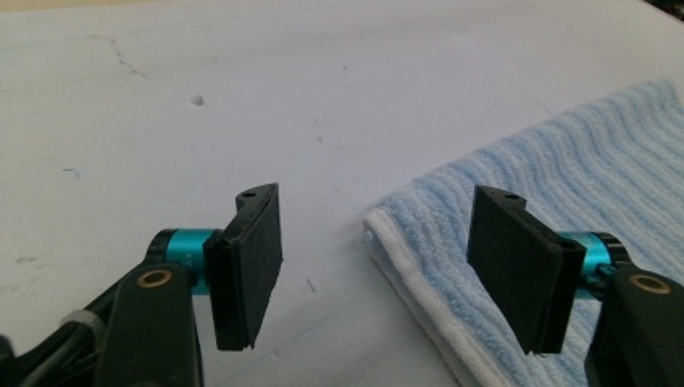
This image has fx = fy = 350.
Along the camera's viewing axis, the towel at <596, 162> is 0.20 m out.
The camera sees point <433, 94> at a depth of 0.20 m.
The z-distance from the camera to point <667, 170> is 0.21 m.
From the lens, point <336, 168> is about 0.15 m away.
From the viewpoint of this photo, point <50, 21> is 0.18 m away.
When point <479, 181> and point <144, 281> are compared by camera distance, the farther is point <479, 181>.
